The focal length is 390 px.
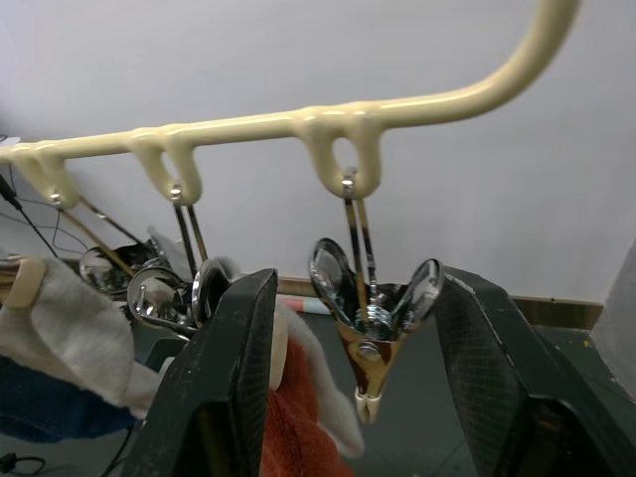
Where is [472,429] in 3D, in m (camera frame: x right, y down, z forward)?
(0.030, 0.038, 0.075)

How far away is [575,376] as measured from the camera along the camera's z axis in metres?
0.062

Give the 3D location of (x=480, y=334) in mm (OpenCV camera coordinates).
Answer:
(30, 19, 73)

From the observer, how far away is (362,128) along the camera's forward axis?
0.099m

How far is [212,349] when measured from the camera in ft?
0.220

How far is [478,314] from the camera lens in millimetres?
75

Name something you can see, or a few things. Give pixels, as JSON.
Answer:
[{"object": "empty metal clip", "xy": [373, 344]}]

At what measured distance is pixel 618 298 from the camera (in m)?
0.806

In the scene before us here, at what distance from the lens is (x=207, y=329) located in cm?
7.3

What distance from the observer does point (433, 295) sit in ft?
0.304

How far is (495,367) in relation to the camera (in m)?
0.068
